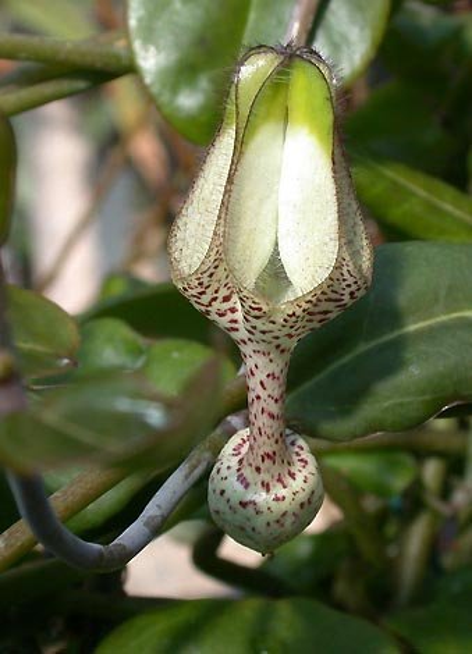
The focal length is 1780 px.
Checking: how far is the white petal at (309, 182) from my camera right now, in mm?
170 millimetres.

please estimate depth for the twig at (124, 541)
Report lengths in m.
0.171 metres.

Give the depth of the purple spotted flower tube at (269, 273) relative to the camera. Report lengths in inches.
7.0 inches.

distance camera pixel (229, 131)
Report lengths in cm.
17.2 centimetres.

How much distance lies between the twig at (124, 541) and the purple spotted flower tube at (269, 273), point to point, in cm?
3.0 centimetres.

